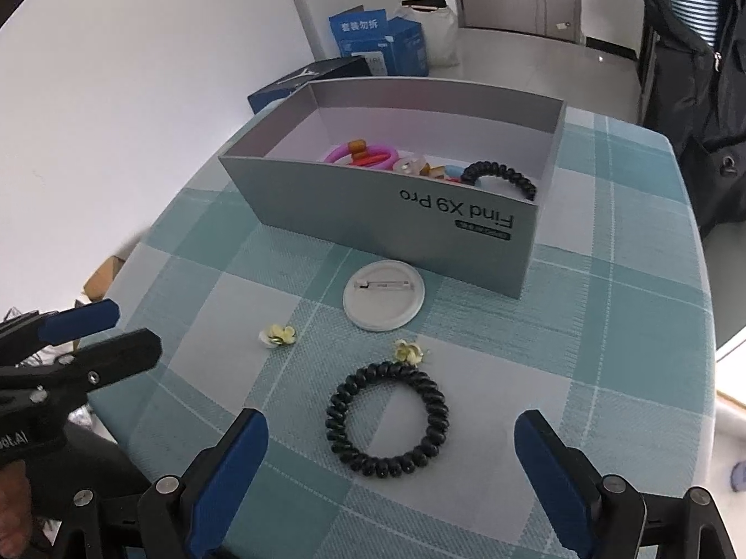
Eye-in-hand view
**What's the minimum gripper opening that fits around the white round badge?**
I'd put it at 0.043 m.

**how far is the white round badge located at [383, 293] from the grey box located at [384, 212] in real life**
Estimated: 0.042 m.

